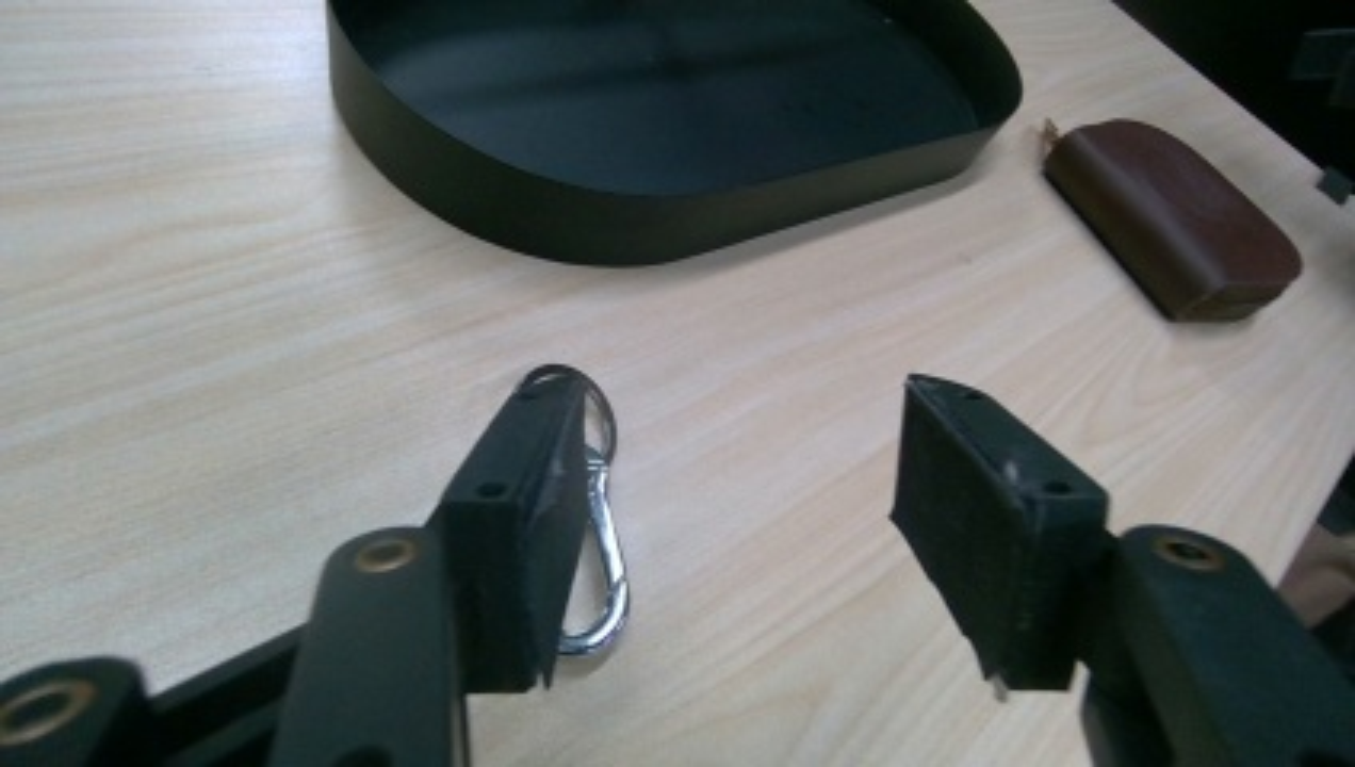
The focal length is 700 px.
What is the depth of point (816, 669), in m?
0.16
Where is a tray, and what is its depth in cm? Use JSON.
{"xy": [615, 132], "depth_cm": 23.9}
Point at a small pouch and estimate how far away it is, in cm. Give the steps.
Pixel: (1203, 247)
Opposite edges: (1079, 128), (1257, 306)
Apparent size = √((1257 - 1079)² + (306 - 128)²) = 252 px
Real size ≈ 10.8 cm
Depth = focal length × real size / apparent size = 700 × 10.8 / 252 = 30.0 cm
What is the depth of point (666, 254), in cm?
21.0
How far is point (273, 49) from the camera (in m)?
0.21
